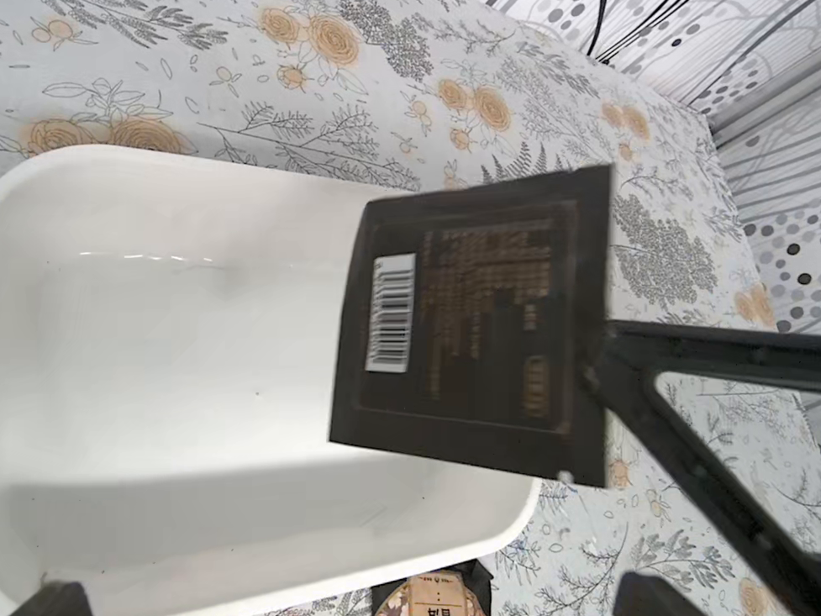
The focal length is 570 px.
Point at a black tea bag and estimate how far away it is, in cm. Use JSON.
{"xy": [474, 325], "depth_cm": 16.0}
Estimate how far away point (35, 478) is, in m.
0.223
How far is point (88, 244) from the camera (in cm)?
25.6
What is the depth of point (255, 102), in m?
0.349
